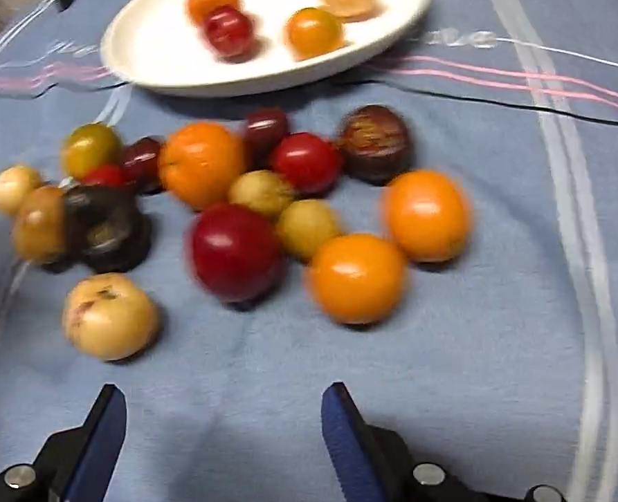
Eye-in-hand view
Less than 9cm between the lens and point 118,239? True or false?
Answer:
false
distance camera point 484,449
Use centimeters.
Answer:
About 13.4cm from the camera.
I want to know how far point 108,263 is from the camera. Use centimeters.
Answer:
Estimated at 19.1cm.
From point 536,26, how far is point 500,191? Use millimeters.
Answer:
Looks like 178mm.
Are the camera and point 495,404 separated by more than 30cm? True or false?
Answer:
false
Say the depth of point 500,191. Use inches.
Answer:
Somewhere near 7.6in.
